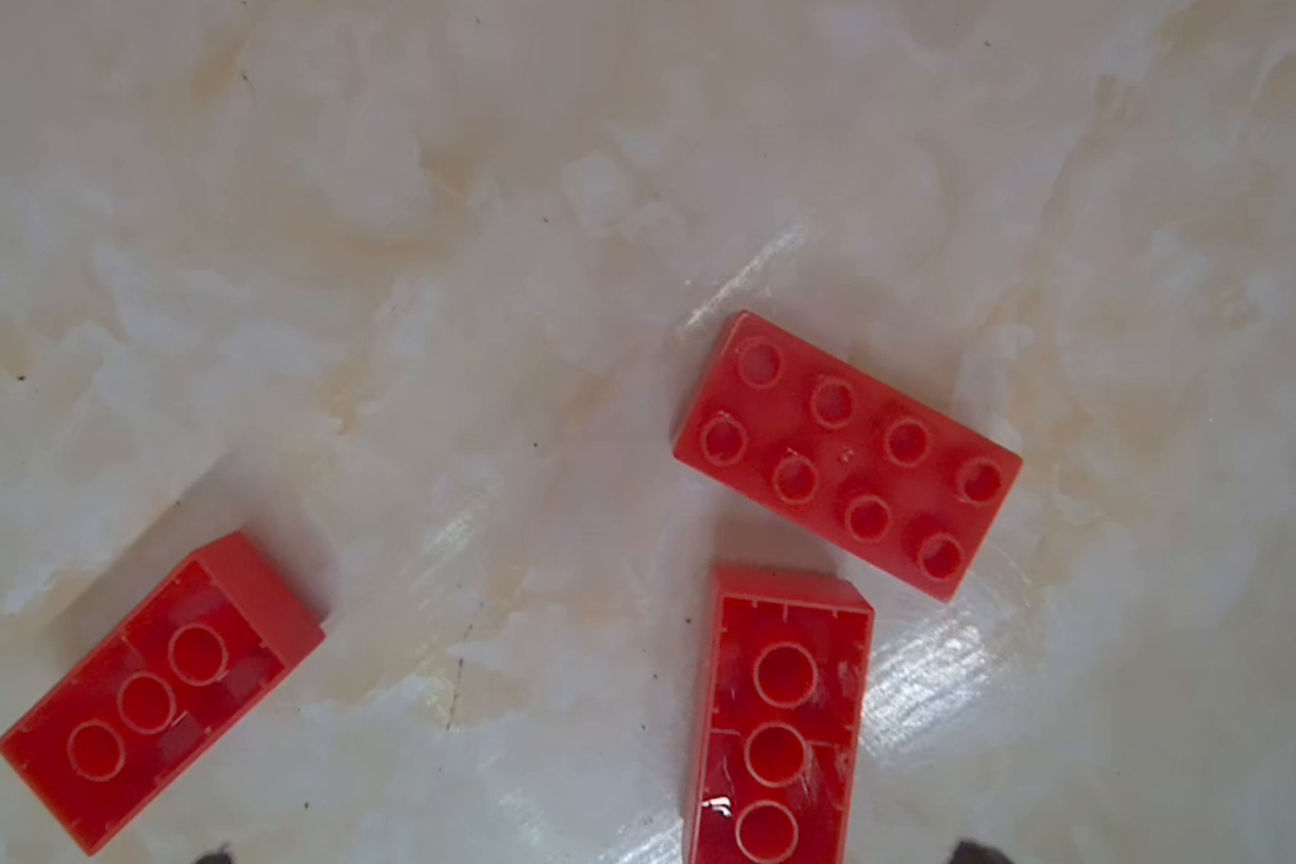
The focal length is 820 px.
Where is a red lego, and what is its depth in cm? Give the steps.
Location: (218, 632)
Endpoints: (110, 635), (211, 743)
Span in the image = sqrt((211 - 110)^2 + (743 - 635)^2) = 148 px
Real span ≈ 3.1 cm
Distance from the camera = focal length * real span / span in the image = 820 * 3.1 / 148 = 17.2 cm
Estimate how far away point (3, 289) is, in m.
0.20
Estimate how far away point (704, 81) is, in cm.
18.0
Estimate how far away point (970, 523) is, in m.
0.17
